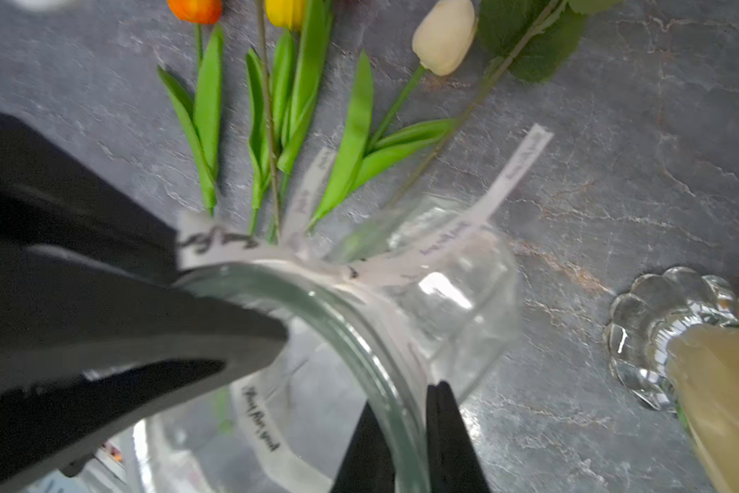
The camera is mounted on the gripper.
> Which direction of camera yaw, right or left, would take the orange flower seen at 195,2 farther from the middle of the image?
right
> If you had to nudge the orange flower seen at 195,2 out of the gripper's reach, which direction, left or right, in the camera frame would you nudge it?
left
